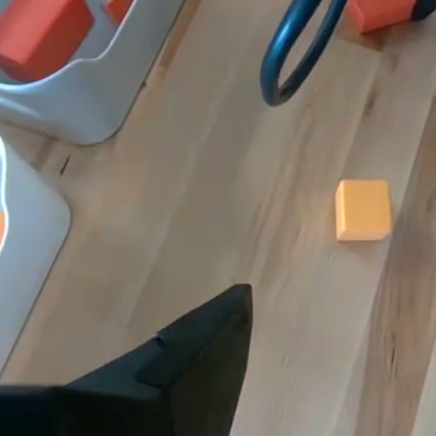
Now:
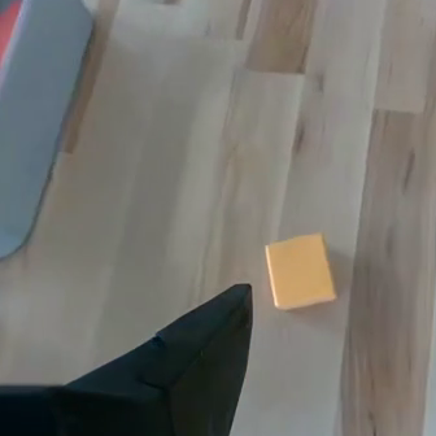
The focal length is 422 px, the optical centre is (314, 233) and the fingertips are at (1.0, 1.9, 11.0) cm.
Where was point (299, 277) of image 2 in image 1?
[363, 210]
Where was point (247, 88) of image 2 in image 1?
[333, 51]
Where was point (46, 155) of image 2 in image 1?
[145, 62]
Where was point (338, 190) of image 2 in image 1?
[395, 152]
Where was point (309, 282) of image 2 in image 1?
[371, 216]
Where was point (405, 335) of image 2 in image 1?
[430, 279]
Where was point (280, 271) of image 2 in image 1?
[350, 203]
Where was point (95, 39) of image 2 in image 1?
out of view
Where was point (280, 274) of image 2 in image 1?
[349, 205]
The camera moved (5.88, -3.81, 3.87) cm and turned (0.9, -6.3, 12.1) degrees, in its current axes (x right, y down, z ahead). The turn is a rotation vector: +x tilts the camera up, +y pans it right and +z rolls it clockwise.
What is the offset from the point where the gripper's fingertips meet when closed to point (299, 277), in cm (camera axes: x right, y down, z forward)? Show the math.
Same point in image 1: (363, 210)
Lens distortion: small
With the camera's turn undone = (363, 210) rotated by (-0.9, 6.3, -12.1) degrees = (405, 201)
Disparity in x = 405 - 299 = 106 px
Pixels from centre = 405 - 314 = 91 px
Depth = (focal length * move right - pixels from centre * move ahead) / disparity = (422 * 5.88 - 91 * 3.87) / 106 = (2481.36 - 352.17) / 106 = 2129.19 / 106 = 20.1 cm
Right of the camera = (x - centre x) * depth / focal length = (299 - 314) * 20.1 / 422 = -0.7 cm
Down from the camera = (y - centre y) * depth / focal length = (277 - 233) * 20.1 / 422 = 2.1 cm
Offset = (right, down, depth) - fingertips = (-0.7, 2.1, 20.1) - (1.0, 1.9, 11.0) = (-1.7, 0.2, 9.1) cm
Between the fingers? no
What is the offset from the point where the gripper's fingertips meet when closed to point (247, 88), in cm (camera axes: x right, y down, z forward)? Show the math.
Same point in image 1: (333, 51)
Lens distortion: small
With the camera's turn undone = (333, 51) rotated by (-0.9, 6.3, -12.1) degrees = (341, 53)
Disparity in x = 341 - 247 = 94 px
Pixels from centre = 341 - 314 = 27 px
Depth = (focal length * move right - pixels from centre * move ahead) / disparity = (422 * 5.88 - 27 * 3.87) / 94 = (2481.36 - 104.49) / 94 = 2376.87 / 94 = 25.3 cm
Right of the camera = (x - centre x) * depth / focal length = (247 - 314) * 25.3 / 422 = -4.0 cm
Down from the camera = (y - centre y) * depth / focal length = (88 - 233) * 25.3 / 422 = -8.7 cm
Offset = (right, down, depth) - fingertips = (-4.0, -8.7, 25.3) - (1.0, 1.9, 11.0) = (-5.0, -10.6, 14.3) cm
Between the fingers? no
